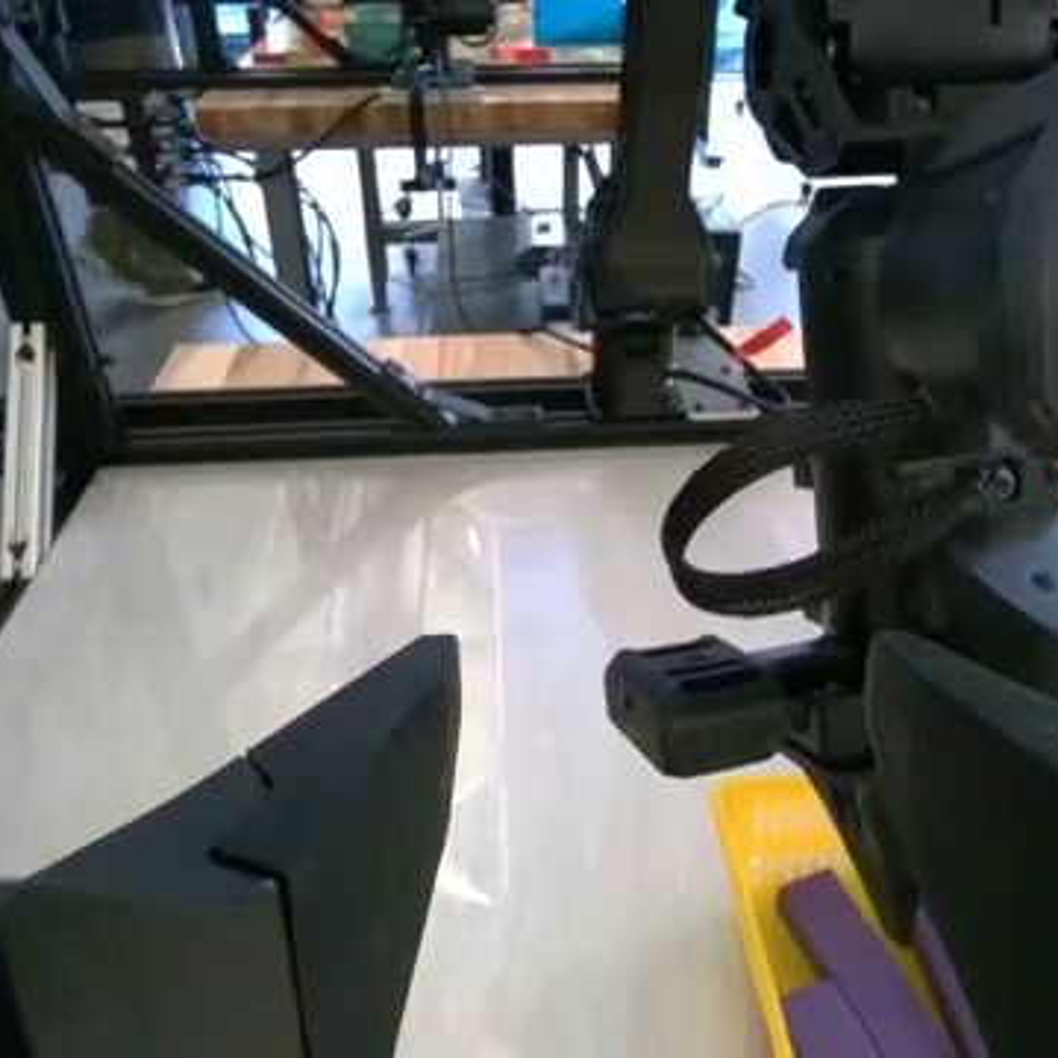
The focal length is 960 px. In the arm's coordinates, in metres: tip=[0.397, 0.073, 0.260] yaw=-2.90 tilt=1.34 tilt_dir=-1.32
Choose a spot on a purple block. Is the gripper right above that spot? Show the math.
Purple block: at (847, 953)
Where the gripper would land: below the picture
Gap right in the picture ≈ 0.075 m
Gap up in the picture ≈ 0.115 m
Picture right, in the arm's axes = (cos(yaw), sin(yaw)) = (cos(-2.90), sin(-2.90)) = (-0.971, -0.239)
Picture up, in the arm's axes = (-sin(yaw), cos(yaw)) = (0.239, -0.971)
Move = gap right × picture right + gap up × picture up = 0.075 × (-0.971, -0.239) + 0.115 × (0.239, -0.971) = (-0.045, -0.130) m
New position = tip + move = (0.397, 0.073) + (-0.045, -0.130) = (0.352, -0.057) m
Length of the move = √((-0.045)² + (-0.130)²) = 0.138 m
Lined up (within 0.02 m)? 0.138 ≥ 0.02, so no
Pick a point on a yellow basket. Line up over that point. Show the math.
Yellow basket: at (783, 841)
Where the gripper would land: below the picture
Gap right in the picture ≈ 0.057 m
Gap up in the picture ≈ 0.158 m
Picture right, in the arm's axes = (cos(yaw), sin(yaw)) = (cos(-2.90), sin(-2.90)) = (-0.971, -0.239)
Picture up, in the arm's axes = (-sin(yaw), cos(yaw)) = (0.239, -0.971)
Move = gap right × picture right + gap up × picture up = 0.057 × (-0.971, -0.239) + 0.158 × (0.239, -0.971) = (-0.018, -0.167) m
New position = tip + move = (0.397, 0.073) + (-0.018, -0.167) = (0.379, -0.094) m
Length of the move = √((-0.018)² + (-0.167)²) = 0.168 m
Already lined up (within 0.02 m)? 0.168 ≥ 0.02, so no
